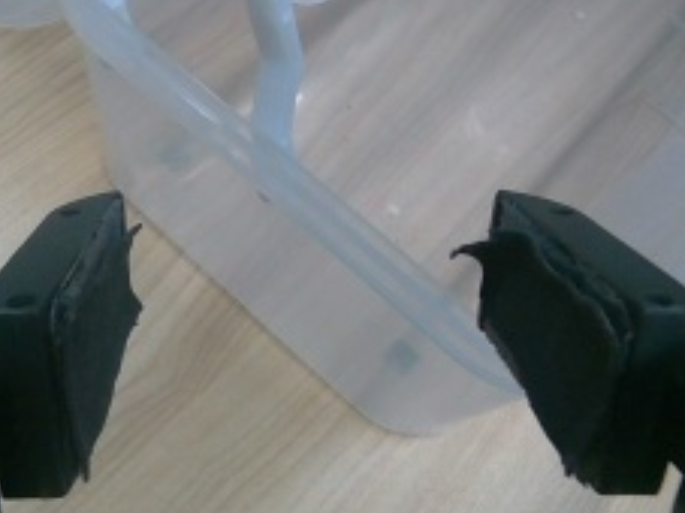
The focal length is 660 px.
**Question:** How far is the spot at column 79, row 285 from where the picture was taken?
A: 5.0 centimetres B: 7.9 centimetres
**Answer:** B

**Question:** How far is the spot at column 644, row 227 from where the picture was taken?
A: 20.1 centimetres B: 11.2 centimetres
**Answer:** A

**Question:** How far is the spot at column 209, row 336 from where the picture was taken?
A: 23.5 centimetres B: 68.7 centimetres C: 40.2 centimetres
**Answer:** A

**Question:** How far is the spot at column 119, row 267 from where the picture was taken?
A: 9.6 centimetres B: 37.4 centimetres C: 18.9 centimetres
**Answer:** A

**Question:** How far is the spot at column 360, row 315 from where the picture was taken?
A: 173.7 centimetres B: 41.0 centimetres C: 19.9 centimetres D: 84.4 centimetres
**Answer:** C

**Question:** How far is the spot at column 327, row 19 from where the picture was taken?
A: 30.9 centimetres B: 19.8 centimetres C: 48.2 centimetres
**Answer:** A

**Question:** I'd like the distance from the camera to the spot at column 95, row 131.
A: 25.7 centimetres B: 12.7 centimetres
**Answer:** A

